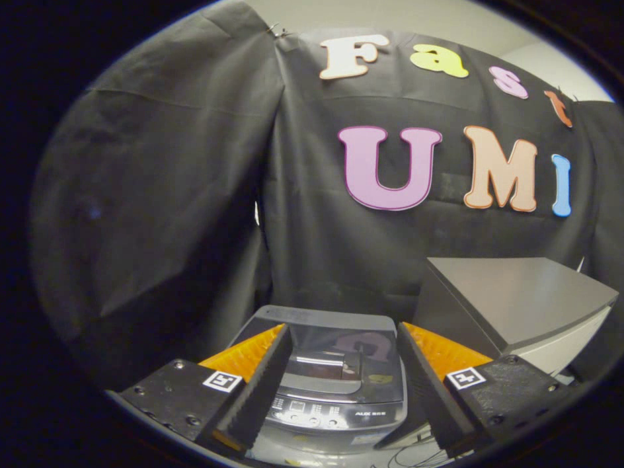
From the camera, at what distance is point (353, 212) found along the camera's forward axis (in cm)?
59.7

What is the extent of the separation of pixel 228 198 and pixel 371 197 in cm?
37.1

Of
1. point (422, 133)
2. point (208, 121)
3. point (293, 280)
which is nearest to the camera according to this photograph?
point (208, 121)

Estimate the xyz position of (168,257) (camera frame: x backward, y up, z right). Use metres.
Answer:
(-0.346, -0.046, -0.277)

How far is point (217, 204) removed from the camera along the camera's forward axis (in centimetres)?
45.6

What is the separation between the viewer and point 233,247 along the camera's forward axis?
0.558m

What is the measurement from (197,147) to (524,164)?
0.890m

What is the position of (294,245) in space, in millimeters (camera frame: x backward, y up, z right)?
(-670, -40, -55)

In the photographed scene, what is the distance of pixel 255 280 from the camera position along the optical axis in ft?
2.030

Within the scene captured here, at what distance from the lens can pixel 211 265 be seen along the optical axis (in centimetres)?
47.2

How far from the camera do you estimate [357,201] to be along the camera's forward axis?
0.587 meters

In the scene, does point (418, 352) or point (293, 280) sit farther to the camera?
point (293, 280)

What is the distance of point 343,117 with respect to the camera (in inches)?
21.34

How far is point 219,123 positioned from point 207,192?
18.7 cm

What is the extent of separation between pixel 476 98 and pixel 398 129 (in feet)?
1.086

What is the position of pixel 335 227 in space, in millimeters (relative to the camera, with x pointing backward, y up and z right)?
(-621, 23, 67)

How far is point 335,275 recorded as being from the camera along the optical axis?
659 millimetres

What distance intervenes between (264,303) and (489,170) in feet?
2.781

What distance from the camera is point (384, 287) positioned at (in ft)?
2.032

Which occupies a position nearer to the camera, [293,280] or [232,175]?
[232,175]

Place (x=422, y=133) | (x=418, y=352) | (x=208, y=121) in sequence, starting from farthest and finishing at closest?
(x=422, y=133)
(x=208, y=121)
(x=418, y=352)

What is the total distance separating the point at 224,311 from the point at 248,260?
7.18 inches
